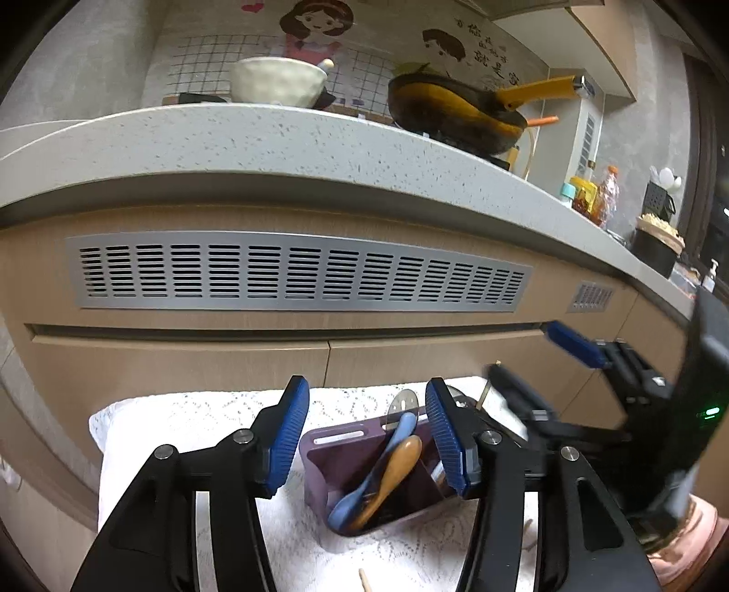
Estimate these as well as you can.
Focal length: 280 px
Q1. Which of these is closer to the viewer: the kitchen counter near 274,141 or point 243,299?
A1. kitchen counter near 274,141

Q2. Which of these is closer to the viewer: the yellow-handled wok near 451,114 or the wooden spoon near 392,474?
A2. wooden spoon

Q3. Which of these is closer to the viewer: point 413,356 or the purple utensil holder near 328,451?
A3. purple utensil holder near 328,451

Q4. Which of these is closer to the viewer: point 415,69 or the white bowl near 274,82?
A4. white bowl near 274,82

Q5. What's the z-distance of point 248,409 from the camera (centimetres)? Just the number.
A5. 30.1

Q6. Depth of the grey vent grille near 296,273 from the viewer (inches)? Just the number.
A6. 10.2

